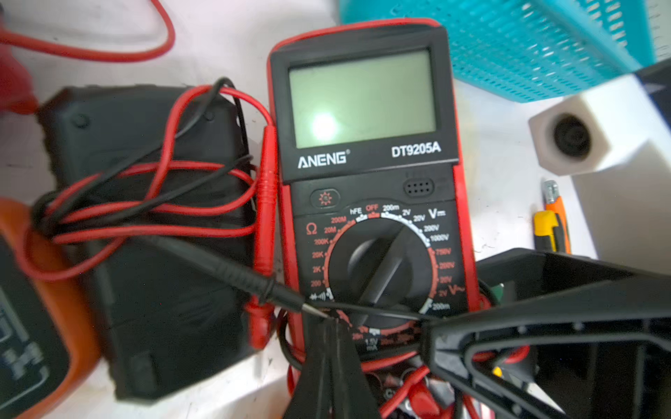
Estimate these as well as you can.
Q1. is the black probe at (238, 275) left of the gripper?
a) No
b) Yes
A1. b) Yes

Q2. Within the camera frame, is the basket at (532, 50) situated up or down from the black probe?
a) up
b) down
A2. a) up

Q3. Seen in the photo, is the basket at (532, 50) positioned left or right of the black probe?
a) right
b) left
A3. a) right

Q4. Moving the basket at (532, 50) so it sits at the black probe: farther from the camera, or closer to the camera?
a) closer
b) farther
A4. a) closer

